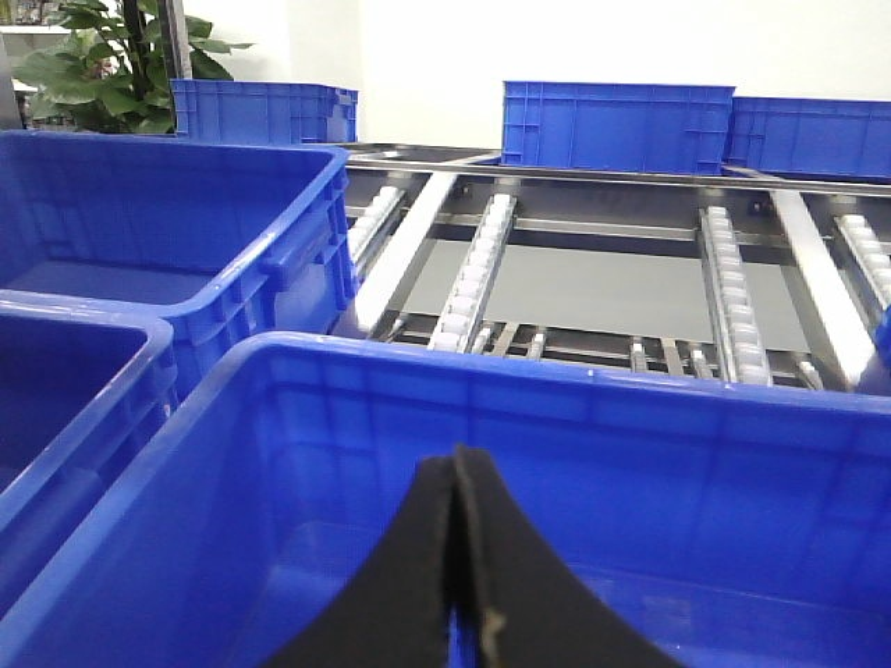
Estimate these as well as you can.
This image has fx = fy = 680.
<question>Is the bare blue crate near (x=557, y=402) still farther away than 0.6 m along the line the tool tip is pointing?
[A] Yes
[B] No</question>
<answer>B</answer>
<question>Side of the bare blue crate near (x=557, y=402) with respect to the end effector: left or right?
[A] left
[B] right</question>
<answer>B</answer>
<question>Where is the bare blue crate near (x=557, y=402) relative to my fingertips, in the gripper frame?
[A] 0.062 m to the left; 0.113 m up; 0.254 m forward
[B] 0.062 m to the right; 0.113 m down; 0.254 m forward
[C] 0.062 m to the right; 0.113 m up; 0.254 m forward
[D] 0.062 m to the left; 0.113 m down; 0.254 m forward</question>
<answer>B</answer>
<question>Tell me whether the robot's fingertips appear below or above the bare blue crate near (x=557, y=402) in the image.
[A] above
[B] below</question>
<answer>B</answer>
